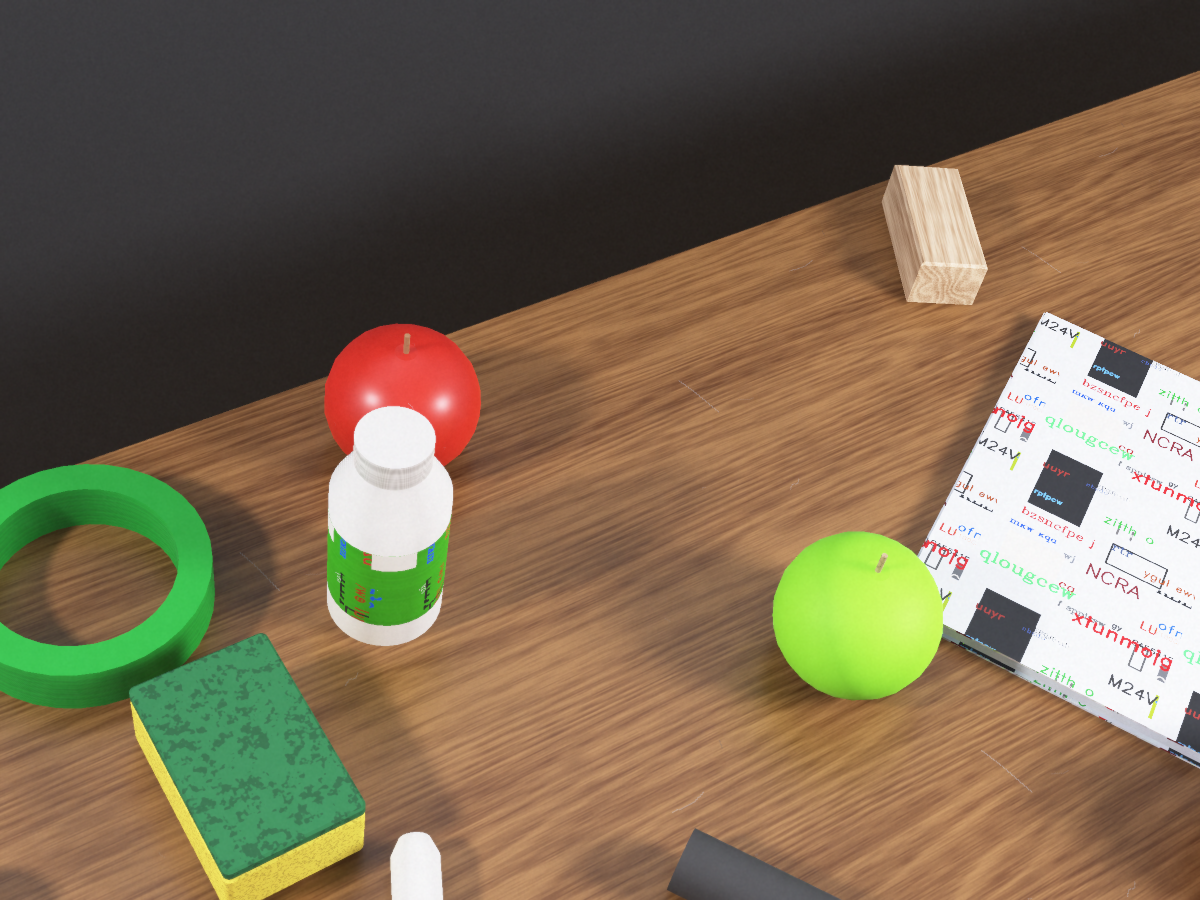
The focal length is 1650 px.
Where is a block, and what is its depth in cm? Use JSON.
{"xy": [933, 235], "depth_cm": 84.3}
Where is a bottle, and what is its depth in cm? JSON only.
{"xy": [388, 530], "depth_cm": 61.9}
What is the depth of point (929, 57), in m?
1.349
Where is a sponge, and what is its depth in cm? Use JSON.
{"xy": [248, 770], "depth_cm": 59.5}
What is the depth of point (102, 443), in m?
1.135
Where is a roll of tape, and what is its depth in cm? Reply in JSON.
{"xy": [134, 648], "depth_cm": 63.3}
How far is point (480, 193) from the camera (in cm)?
116.4
